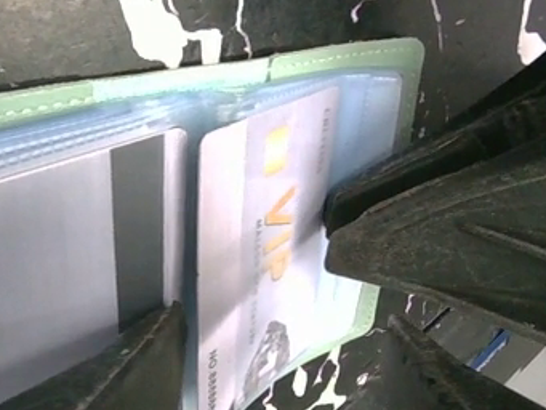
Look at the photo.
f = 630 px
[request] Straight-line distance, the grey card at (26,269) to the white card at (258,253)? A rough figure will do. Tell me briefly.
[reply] It's about 6 cm.
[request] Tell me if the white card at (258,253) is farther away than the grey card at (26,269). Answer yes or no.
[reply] Yes
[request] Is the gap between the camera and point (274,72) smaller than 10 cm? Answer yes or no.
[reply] No
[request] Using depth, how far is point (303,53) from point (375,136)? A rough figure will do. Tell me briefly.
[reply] ~4 cm
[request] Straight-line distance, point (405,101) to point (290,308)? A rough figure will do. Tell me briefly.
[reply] Estimated: 7 cm.
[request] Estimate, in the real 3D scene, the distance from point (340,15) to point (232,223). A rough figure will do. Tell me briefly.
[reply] About 6 cm.
